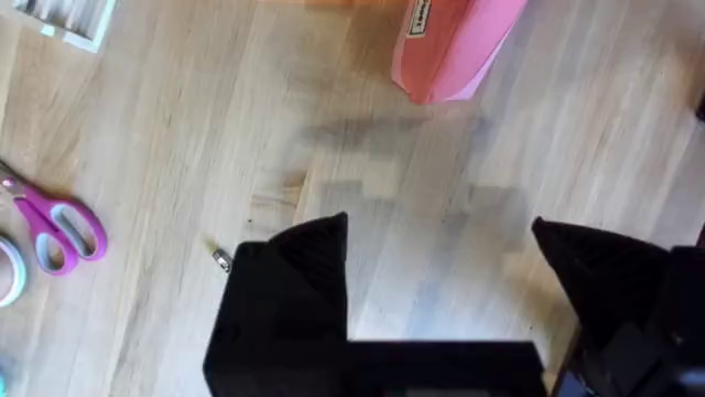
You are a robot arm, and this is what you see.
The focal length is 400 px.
### How far from the camera would you say point (251, 360) is?
120 mm

### How much distance separates the camera from point (639, 182)?
363 mm

### Can you estimate how far point (18, 333) is from point (253, 72)?
399 mm

### Judging by depth only, is point (543, 281) nearer to the viewer than point (18, 333)? Yes or no?
Yes

### Is the separation between point (128, 207) and the camera under 300 mm? Yes or no?
No

### What's the depth to point (253, 72)?
388 mm

### Find the distance between point (292, 118) and the camera.
388 mm

